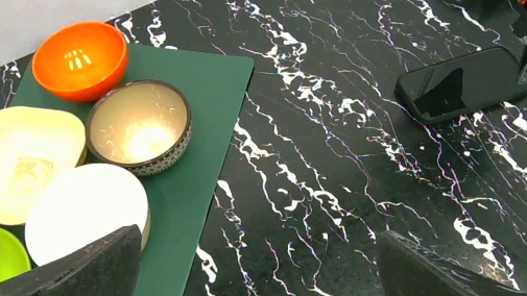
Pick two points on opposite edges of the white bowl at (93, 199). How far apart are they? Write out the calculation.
Real size ≈ 11.4 cm
Edges: (27, 221), (148, 201)
Size in the image = √((148 - 27)² + (221 - 201)²) = 123 px
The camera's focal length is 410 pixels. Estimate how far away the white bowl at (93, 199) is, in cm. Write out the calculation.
Distance from the camera = focal length × real size / size in the image = 410 × 11.4 / 123 = 38.0 cm
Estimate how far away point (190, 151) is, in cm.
47.4
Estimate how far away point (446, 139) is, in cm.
46.2
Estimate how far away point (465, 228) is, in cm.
41.2
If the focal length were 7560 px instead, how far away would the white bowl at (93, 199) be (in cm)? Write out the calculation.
Distance from the camera = focal length × real size / size in the image = 7560 × 11.4 / 123 = 700.7 cm
